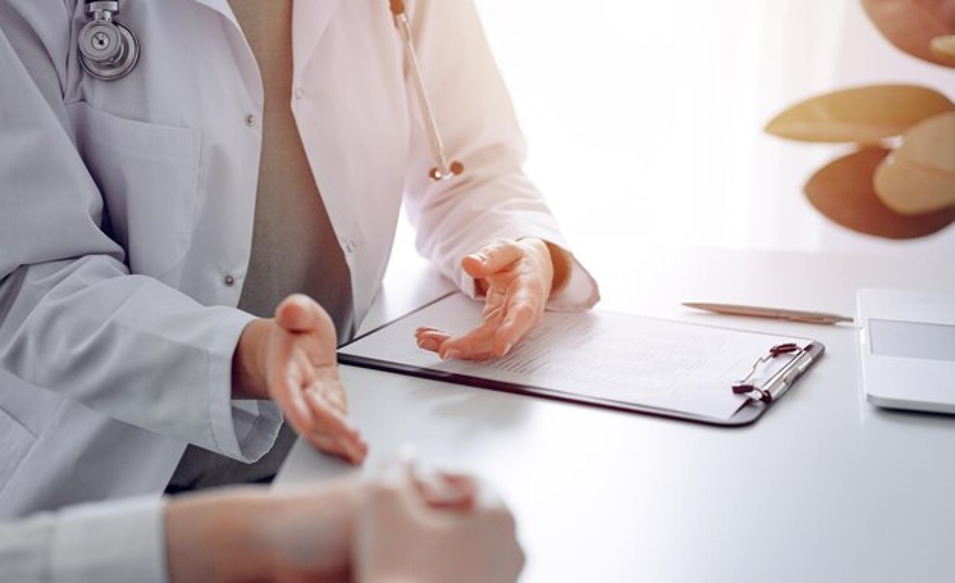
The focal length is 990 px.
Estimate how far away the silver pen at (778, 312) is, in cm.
102.2
